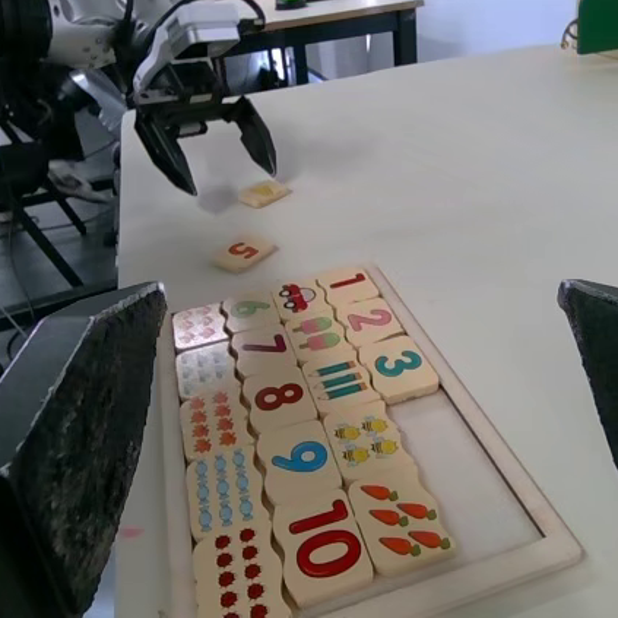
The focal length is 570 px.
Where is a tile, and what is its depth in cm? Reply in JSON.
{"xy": [403, 376], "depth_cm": 25.1}
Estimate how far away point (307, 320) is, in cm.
29.8
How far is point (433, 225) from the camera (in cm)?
38.0
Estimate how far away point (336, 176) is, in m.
0.47
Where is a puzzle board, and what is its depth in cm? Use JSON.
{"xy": [403, 509], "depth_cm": 19.7}
